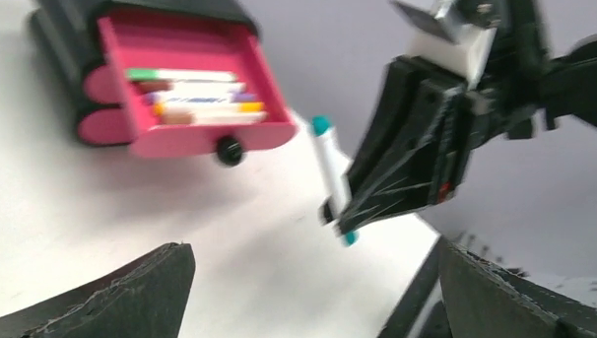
### If I'm looking through this camera, how far away is the spot at pixel (461, 217)? Answer in inches. Round it. Tell me briefly.
I'd say 29 in.

### I'm wondering how far the spot at pixel (184, 150) is from the spot at pixel (461, 217). Answer in inches. Round it. Tell me briefly.
roughly 21 in

### How far is the spot at pixel (593, 55) away from the spot at pixel (200, 257)? Answer in inches. Round it. Tell me briefly.
Close to 16 in.

### At what distance from the camera does the spot at pixel (430, 118) appear? Answer in inches. Round it. Tell me briefly.
Roughly 11 in from the viewpoint.

### Which is the more faraway one, the spot at pixel (593, 55) or the spot at pixel (200, 257)? Tell me briefly.
That's the spot at pixel (200, 257).

